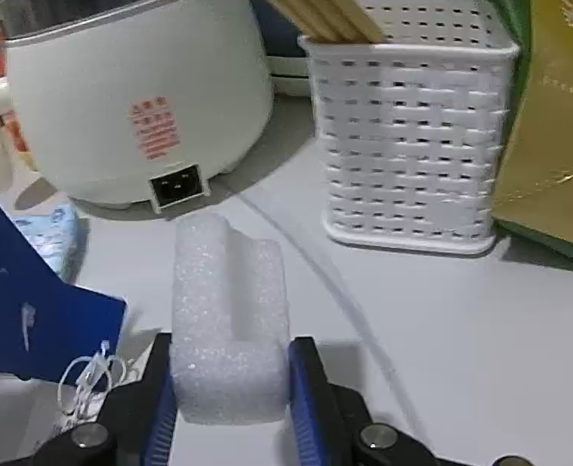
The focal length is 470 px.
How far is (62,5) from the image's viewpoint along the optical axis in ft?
0.681

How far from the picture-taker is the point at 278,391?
0.350ft

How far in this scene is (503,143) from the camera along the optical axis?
0.193 meters

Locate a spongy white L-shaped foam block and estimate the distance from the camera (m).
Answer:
(229, 325), 0.111 m

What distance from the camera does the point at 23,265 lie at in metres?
0.167

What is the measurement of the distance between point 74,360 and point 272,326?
0.401 ft

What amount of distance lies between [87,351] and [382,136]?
0.170 metres

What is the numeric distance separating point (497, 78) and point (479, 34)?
0.305 ft

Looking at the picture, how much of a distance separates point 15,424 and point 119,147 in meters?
0.164

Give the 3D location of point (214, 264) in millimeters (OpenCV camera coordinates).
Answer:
(-19, 9, 125)

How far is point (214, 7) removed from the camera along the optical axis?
0.245m

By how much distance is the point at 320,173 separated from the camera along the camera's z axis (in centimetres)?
31.5

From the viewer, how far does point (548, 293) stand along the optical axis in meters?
0.213

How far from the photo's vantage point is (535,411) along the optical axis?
0.168 metres

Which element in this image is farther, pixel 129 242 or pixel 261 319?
pixel 129 242

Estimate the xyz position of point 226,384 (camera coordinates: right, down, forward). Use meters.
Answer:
(-0.013, 0.035, 0.102)

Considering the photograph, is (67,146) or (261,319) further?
(67,146)

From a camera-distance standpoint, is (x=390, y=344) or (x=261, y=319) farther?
(x=390, y=344)
